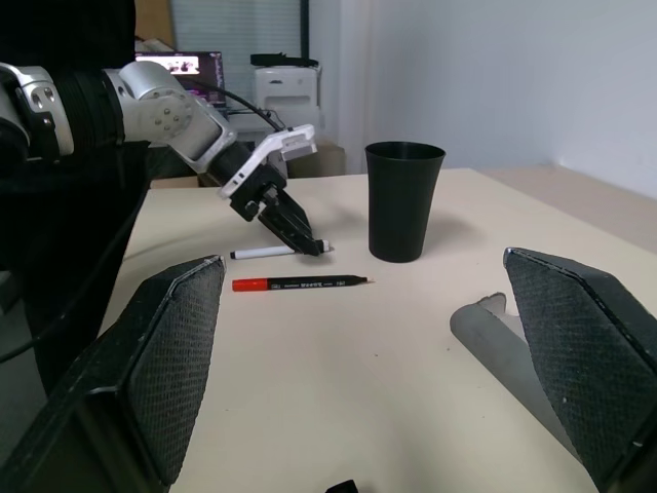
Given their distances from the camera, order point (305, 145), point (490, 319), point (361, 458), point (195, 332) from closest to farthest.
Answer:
point (195, 332) < point (361, 458) < point (490, 319) < point (305, 145)

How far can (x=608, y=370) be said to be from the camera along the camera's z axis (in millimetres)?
65

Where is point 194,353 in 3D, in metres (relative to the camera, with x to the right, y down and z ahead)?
(-0.025, 0.021, 0.078)

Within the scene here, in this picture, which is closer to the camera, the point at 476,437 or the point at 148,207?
the point at 476,437

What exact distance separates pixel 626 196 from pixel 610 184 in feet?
0.23

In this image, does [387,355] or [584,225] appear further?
[584,225]

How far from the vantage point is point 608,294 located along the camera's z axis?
0.227 feet

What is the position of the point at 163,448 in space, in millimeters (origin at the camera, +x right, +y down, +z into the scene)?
(-26, 33, 66)

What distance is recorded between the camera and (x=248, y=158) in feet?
1.35

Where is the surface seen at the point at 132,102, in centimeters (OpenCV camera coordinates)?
(-15.3, -11.5, 32.7)

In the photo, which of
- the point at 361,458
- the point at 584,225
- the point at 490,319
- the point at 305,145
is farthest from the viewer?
the point at 584,225

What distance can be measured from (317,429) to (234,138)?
0.961 feet

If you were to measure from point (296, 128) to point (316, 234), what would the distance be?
0.436 feet

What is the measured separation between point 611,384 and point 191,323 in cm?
7.3

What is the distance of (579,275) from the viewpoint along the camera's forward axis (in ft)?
0.24

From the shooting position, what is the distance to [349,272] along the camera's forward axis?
1.354 feet

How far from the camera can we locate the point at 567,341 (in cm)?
7.6

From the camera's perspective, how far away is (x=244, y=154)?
1.381 feet

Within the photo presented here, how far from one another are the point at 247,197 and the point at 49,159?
17.2 centimetres

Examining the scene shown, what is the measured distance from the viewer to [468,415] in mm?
253

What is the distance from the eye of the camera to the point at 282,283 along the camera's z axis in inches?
15.05

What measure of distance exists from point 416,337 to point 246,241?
0.24 m

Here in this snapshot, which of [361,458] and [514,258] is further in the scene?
[361,458]
